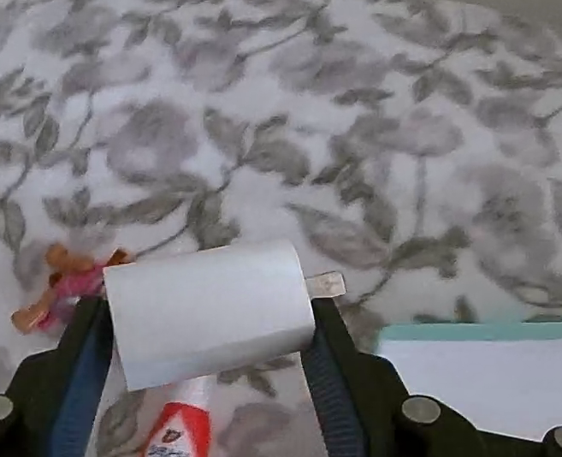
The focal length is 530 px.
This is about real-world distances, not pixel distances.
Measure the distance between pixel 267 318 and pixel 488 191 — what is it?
0.206 meters

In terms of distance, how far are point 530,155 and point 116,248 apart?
0.808ft

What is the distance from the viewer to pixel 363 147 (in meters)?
0.286

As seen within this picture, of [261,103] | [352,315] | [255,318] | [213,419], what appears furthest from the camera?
[261,103]

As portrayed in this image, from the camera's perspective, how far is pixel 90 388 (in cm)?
9.3

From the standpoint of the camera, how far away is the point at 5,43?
0.370 m

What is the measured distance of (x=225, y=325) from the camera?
0.344 feet

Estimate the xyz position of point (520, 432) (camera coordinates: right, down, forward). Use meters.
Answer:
(0.110, 0.093, 0.209)

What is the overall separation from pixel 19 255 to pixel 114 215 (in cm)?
5.8

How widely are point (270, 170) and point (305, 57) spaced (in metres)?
0.100

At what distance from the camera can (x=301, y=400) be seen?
0.225 metres

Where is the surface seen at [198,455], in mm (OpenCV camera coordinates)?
(-31, 93, 198)

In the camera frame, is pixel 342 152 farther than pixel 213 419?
Yes

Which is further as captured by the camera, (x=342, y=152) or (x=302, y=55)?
(x=302, y=55)

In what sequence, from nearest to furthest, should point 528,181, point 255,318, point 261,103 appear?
point 255,318 → point 528,181 → point 261,103

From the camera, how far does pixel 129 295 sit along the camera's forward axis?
0.105m

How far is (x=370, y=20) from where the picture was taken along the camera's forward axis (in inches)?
14.36

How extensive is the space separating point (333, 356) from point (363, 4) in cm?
34.5

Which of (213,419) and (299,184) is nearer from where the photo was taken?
(213,419)

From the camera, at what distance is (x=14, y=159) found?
0.301m

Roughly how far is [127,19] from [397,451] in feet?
1.258

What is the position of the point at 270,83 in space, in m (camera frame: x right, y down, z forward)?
(-0.006, -0.093, 0.330)

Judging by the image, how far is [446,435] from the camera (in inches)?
2.92
